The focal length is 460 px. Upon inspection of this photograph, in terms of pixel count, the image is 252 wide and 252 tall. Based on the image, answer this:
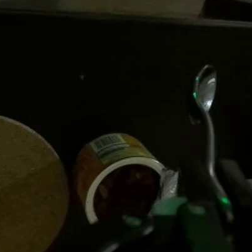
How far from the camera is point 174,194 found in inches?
15.96

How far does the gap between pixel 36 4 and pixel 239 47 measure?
0.75m

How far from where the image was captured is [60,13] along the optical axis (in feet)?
1.32

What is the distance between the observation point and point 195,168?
156 mm

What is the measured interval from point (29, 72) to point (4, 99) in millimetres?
33

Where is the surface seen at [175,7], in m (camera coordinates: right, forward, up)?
(0.131, 1.217, 0.312)

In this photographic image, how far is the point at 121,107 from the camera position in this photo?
1.450ft

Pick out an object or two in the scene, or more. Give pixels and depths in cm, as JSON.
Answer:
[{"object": "tin", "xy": [109, 149], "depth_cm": 42.0}]

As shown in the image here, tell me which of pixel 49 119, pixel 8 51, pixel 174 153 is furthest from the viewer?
pixel 174 153

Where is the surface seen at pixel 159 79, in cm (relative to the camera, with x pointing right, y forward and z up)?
(3.2, 44.5, 4.5)

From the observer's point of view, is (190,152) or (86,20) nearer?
(86,20)

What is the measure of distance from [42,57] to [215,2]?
2.956 feet

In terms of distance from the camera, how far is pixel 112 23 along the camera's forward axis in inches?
16.14

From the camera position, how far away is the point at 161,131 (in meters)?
0.47

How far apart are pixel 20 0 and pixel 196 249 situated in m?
1.07

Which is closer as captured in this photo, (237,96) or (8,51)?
(8,51)

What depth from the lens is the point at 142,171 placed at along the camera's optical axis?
0.43m

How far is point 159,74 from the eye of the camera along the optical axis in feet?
1.45
